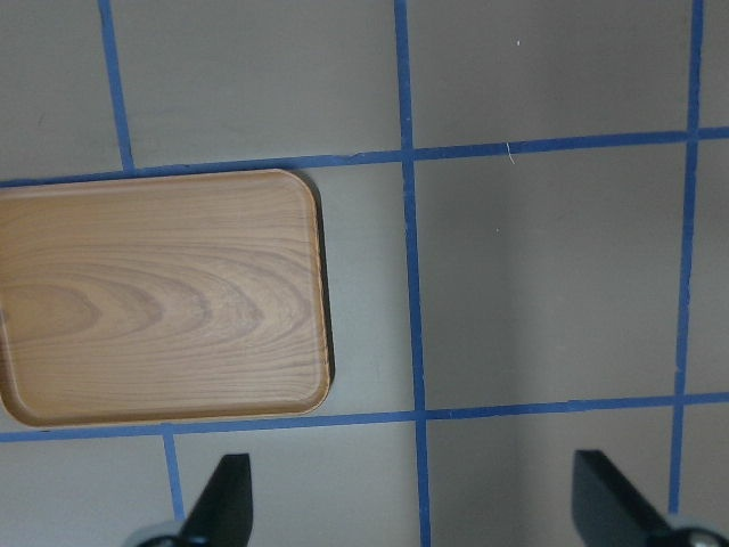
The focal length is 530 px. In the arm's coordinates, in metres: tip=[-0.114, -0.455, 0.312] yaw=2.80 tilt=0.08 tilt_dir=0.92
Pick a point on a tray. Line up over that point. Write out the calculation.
Tray: at (163, 299)
Where the gripper would land: (390, 275)
Error right in the picture ≈ -0.206 m
Error up in the picture ≈ -0.021 m
Picture right, in the arm's axes = (cos(yaw), sin(yaw)) = (cos(2.80), sin(2.80)) = (-0.942, 0.335)
Picture up, in the arm's axes = (-sin(yaw), cos(yaw)) = (-0.335, -0.942)
Move = error right × picture right + error up × picture up = -0.206 × (-0.942, 0.335) + (-0.021) × (-0.335, -0.942) = (0.201, -0.049) m
Goal = tip + move = (-0.114, -0.455) + (0.201, -0.049) = (0.087, -0.504) m
Distance to move = √(0.201² + (-0.049)²) = 0.207 m
Lined up already (within 0.02 m)? 0.207 ≥ 0.02, so no
